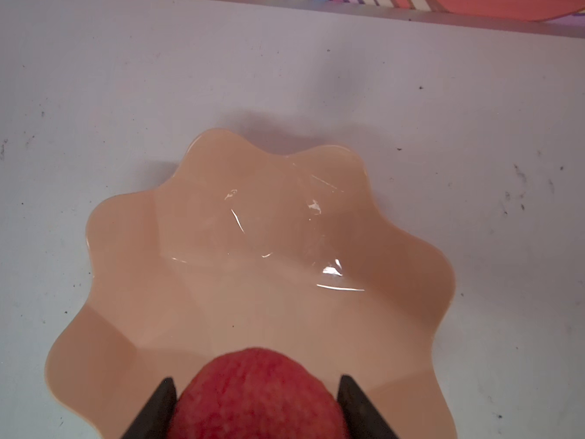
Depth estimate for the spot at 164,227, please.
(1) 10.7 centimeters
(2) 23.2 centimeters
2
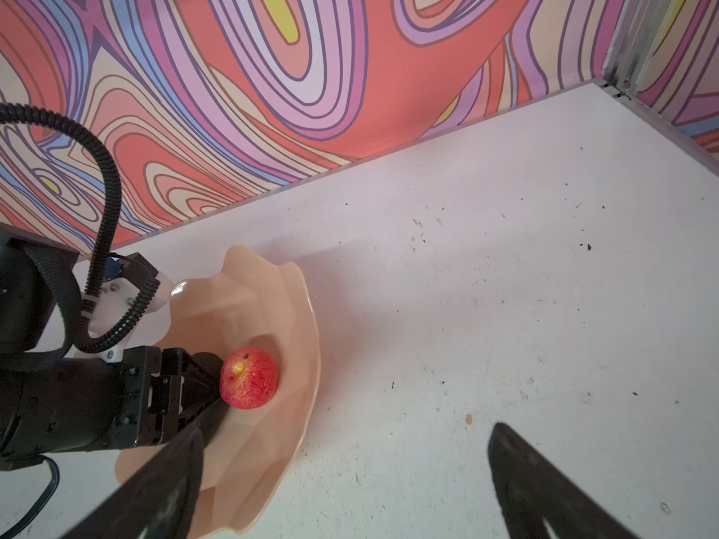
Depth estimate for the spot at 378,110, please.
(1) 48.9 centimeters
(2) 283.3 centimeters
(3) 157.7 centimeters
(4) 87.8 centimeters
1
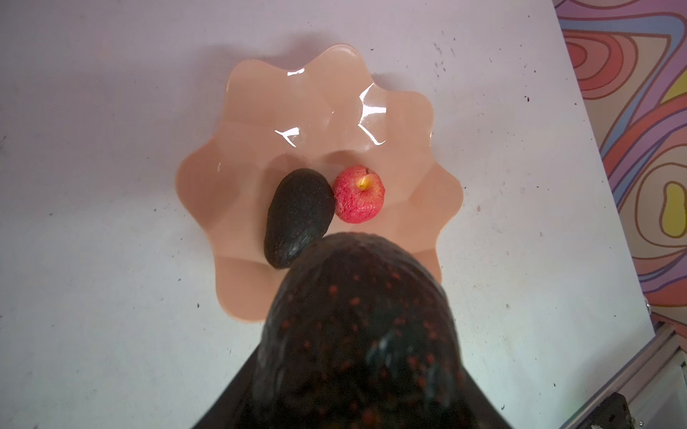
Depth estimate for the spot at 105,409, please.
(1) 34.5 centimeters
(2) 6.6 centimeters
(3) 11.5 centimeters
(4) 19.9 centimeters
4
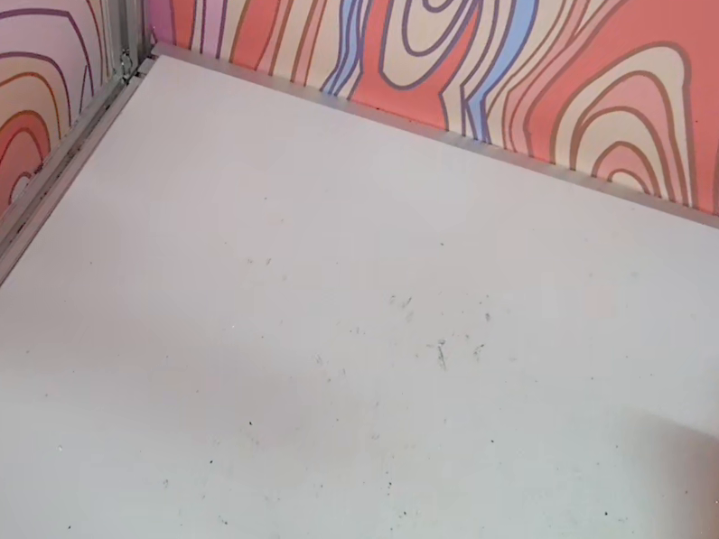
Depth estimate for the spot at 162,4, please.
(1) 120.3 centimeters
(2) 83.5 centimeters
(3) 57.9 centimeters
3
